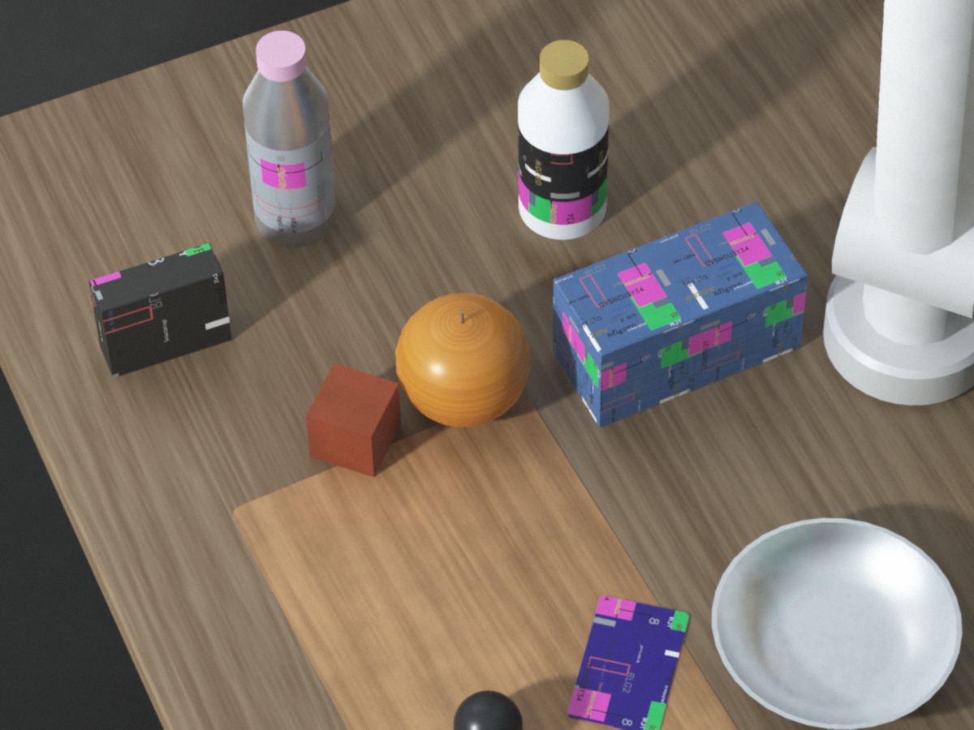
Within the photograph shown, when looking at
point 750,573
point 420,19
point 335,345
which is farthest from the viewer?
point 420,19

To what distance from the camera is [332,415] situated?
2.014m

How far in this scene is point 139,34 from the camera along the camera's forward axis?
3.102 meters

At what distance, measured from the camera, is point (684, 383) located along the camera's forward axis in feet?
6.771

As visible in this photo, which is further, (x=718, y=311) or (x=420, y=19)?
(x=420, y=19)

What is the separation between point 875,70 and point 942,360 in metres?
0.270

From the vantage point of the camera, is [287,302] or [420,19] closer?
[287,302]

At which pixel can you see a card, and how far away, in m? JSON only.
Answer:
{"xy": [628, 665], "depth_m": 1.955}

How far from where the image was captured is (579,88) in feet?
6.755

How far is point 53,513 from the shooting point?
9.129 feet

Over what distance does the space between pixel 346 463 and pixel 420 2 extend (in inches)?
15.31

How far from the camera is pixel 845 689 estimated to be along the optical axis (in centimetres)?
194.1

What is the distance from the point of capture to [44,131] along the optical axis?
220.9 cm

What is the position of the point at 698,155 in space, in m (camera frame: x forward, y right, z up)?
(2.190, 0.138, 0.137)

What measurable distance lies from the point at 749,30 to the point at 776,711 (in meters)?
0.551

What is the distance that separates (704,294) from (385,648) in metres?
0.289

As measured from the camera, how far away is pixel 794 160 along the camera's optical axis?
218.6 cm

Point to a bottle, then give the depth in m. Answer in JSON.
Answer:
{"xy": [289, 145], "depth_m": 2.067}

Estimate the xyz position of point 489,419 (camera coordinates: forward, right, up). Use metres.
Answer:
(2.033, 0.002, -0.033)
